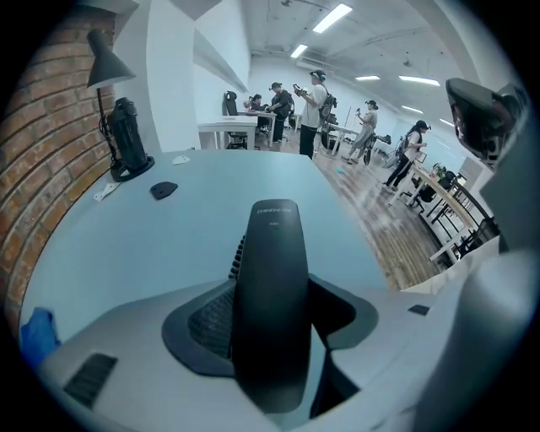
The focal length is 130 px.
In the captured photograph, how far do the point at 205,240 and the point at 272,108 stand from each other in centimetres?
323.2

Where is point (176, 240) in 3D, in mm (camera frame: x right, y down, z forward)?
(-123, 34, 146)

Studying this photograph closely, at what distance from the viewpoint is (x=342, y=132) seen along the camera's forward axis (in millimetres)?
2883

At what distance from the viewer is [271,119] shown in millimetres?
2428

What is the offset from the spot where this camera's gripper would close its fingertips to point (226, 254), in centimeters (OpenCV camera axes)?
(-5.9, -0.6, 3.3)

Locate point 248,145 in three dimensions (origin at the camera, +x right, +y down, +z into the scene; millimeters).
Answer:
(-179, -602, 1017)

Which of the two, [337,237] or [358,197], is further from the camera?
[358,197]

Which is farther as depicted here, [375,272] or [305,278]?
[375,272]

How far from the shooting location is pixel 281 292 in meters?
0.09

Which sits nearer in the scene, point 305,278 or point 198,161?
point 305,278

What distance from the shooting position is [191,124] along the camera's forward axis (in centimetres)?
58.9

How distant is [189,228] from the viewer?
0.16m

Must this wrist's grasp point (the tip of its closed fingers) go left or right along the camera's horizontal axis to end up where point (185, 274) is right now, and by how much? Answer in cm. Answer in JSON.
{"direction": "left", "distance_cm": 10.0}

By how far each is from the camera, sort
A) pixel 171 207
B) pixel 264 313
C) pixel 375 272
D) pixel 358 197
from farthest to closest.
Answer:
1. pixel 358 197
2. pixel 171 207
3. pixel 375 272
4. pixel 264 313

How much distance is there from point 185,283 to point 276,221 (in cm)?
11.7

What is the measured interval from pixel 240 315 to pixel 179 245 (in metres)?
0.12

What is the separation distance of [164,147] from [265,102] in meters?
4.69

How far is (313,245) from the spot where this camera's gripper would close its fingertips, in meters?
0.08

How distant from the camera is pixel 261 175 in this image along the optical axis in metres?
0.29

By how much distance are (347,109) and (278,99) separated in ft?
10.53

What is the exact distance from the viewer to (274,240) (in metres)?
0.10

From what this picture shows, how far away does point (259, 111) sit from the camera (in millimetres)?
2417

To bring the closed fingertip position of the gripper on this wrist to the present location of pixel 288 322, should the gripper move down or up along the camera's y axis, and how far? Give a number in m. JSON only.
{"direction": "down", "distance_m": 0.025}

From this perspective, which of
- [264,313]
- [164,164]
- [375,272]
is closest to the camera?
[264,313]

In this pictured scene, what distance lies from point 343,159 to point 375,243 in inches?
103.30

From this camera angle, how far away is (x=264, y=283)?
0.290ft

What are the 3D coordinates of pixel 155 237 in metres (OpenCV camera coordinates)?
(-0.160, 0.032, 0.143)
